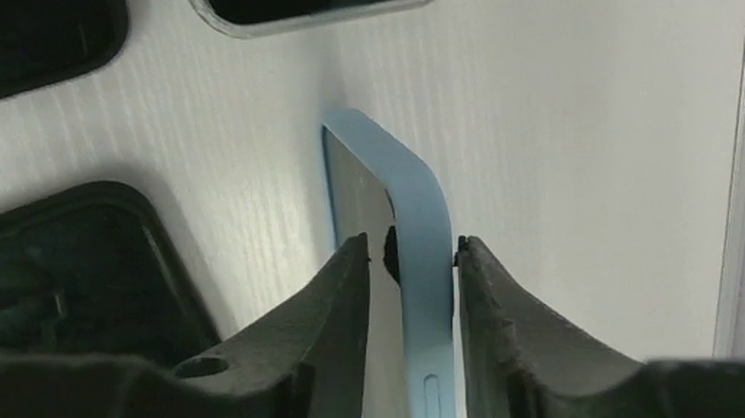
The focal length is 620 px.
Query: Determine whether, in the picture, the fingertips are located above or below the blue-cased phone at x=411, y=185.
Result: Below
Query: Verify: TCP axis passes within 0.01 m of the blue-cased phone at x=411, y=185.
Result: No
